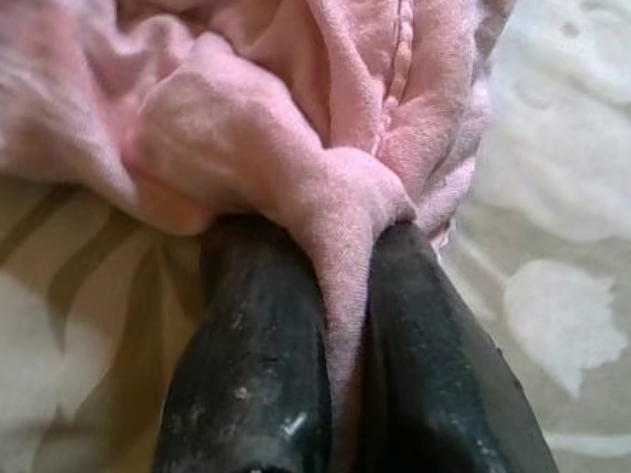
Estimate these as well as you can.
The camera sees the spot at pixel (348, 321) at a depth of 7 cm.
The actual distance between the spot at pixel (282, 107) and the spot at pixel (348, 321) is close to 4 cm.
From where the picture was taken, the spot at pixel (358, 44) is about 10 cm away.
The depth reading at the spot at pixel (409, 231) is 8 cm.
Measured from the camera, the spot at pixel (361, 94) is 9 cm away.
